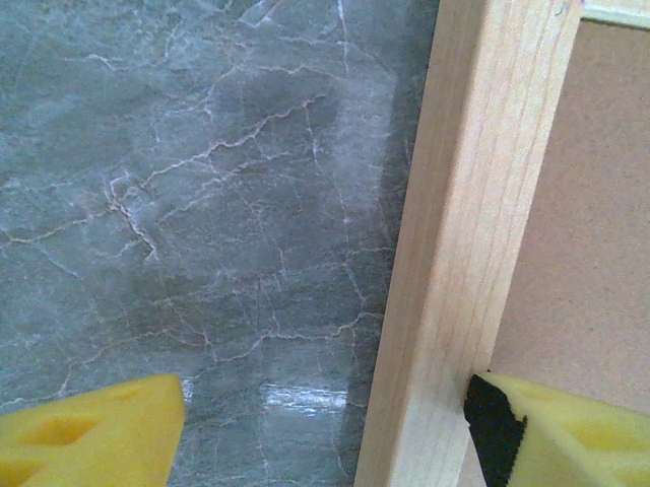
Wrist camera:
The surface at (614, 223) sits 4.4 inches from the camera.
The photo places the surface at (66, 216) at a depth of 3.8 inches.
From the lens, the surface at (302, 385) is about 4.6 inches away.
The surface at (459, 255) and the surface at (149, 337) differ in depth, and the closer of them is the surface at (459, 255).
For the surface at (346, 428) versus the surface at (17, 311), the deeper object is the surface at (346, 428).
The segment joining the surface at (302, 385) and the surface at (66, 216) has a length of 3.0 inches.
